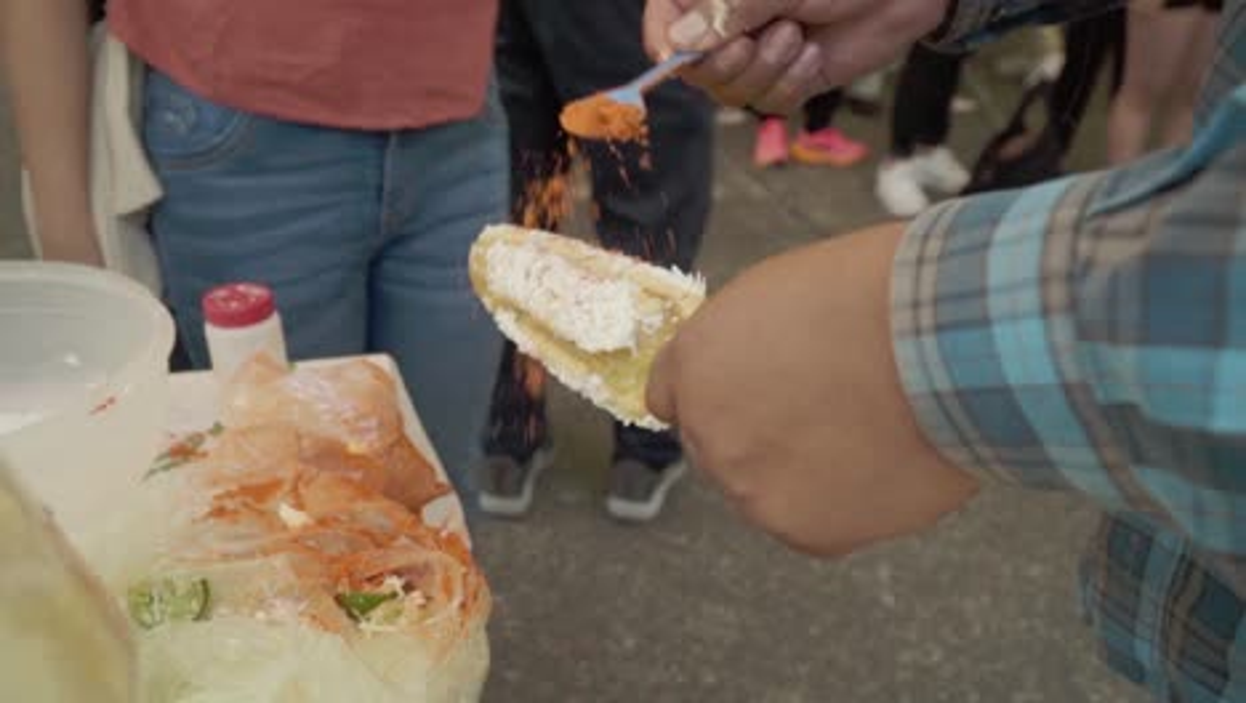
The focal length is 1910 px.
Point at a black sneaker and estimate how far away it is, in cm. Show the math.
Position in the image: (640, 488)
Opposite edges: (608, 507), (685, 464)
Span in pixels = √((685 - 608)² + (507 - 464)²) = 88 px
Actual span ≈ 13.5 cm
Depth = focal length × actual span / span in pixels = 1910 × 13.5 / 88 = 293.0 cm
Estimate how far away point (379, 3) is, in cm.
193.0
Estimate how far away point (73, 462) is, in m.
1.59
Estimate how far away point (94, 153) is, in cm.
200.5
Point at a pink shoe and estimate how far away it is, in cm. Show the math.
Position in the image: (829, 147)
Opposite edges: (792, 145), (869, 150)
Span in pixels = √((869 - 792)² + (150 - 145)²) = 77 px
Actual span ≈ 17.3 cm
Depth = focal length × actual span / span in pixels = 1910 × 17.3 / 77 = 429.1 cm
